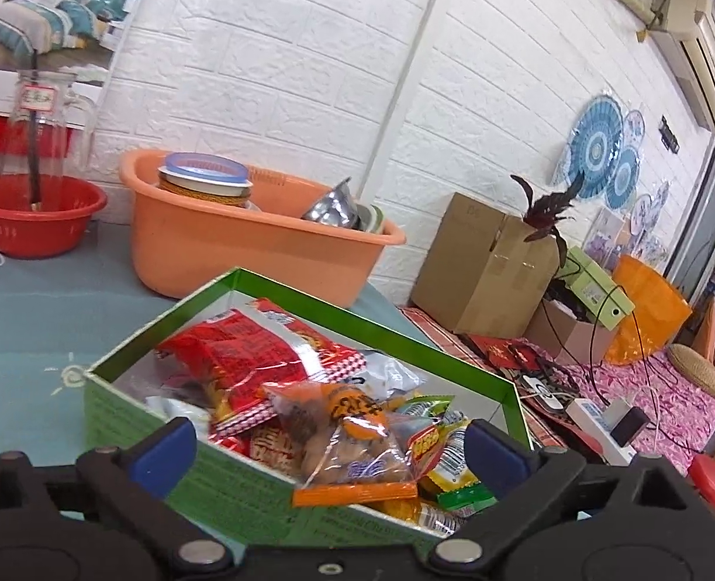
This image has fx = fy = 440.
**Question:** Do you have the cardboard box in sight? Answer in JSON.
**Answer:** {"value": true}

**Question:** Compute the depth of the spot at x=342, y=420 in camera coordinates. (in meters) Answer in JSON.
**Answer:** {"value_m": 0.189}

**Question:** Compare the depth of the spot at x=392, y=70 and the orange basin @ x=250, y=237. Which is farther? Answer in JSON.
**Answer:** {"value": "spot at x=392, y=70"}

